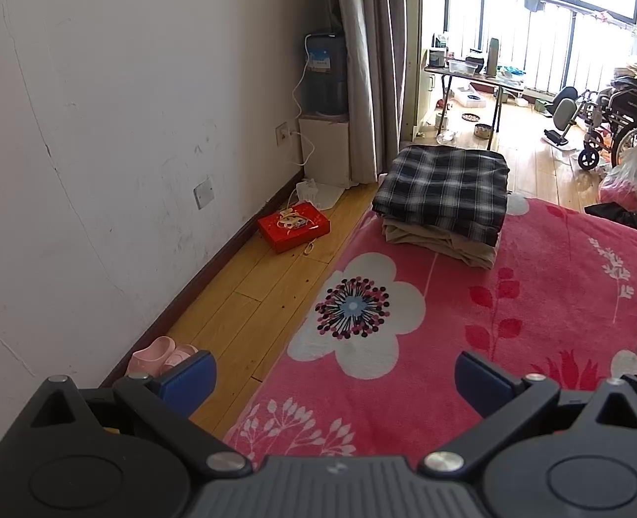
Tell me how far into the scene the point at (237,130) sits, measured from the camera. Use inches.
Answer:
about 51.1 in
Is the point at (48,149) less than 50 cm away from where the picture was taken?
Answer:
no
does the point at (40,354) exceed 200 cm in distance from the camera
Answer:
no
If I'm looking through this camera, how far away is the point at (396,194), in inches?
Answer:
about 27.0 in
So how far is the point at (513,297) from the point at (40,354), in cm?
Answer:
about 114.9 cm
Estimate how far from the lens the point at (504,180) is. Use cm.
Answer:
about 68.2 cm
